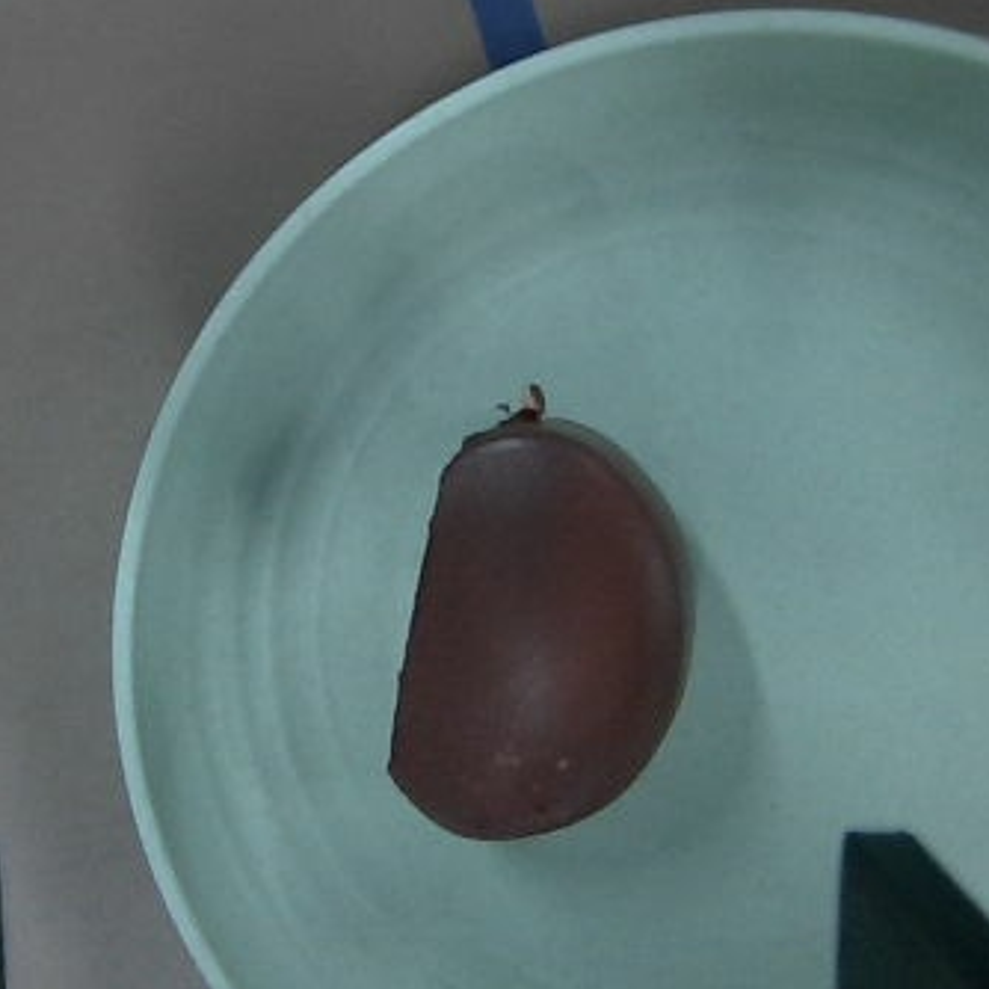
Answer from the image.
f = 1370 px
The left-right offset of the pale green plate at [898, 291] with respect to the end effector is 8cm to the right.
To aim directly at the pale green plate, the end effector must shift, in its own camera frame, up.
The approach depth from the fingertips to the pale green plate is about 7cm.
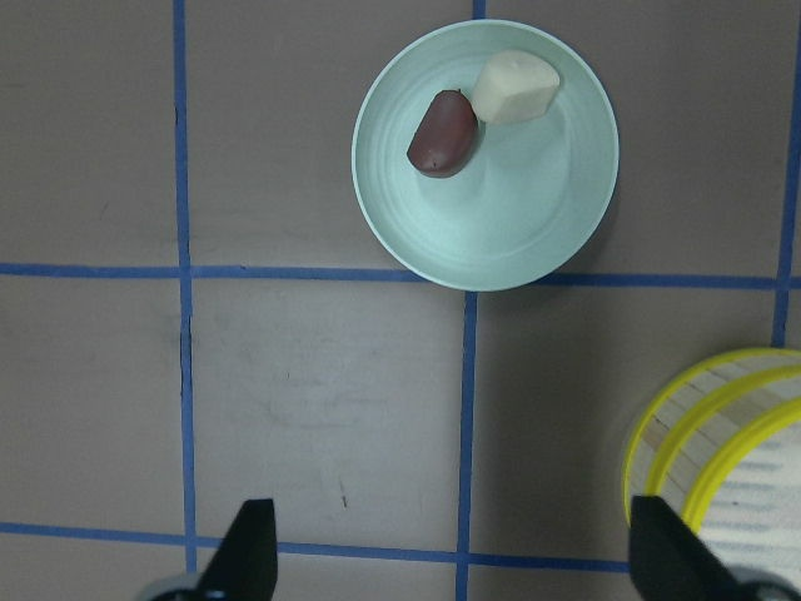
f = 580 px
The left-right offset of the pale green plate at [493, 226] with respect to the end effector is 6cm to the right.
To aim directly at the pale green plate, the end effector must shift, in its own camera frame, up.
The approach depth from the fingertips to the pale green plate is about 31cm.
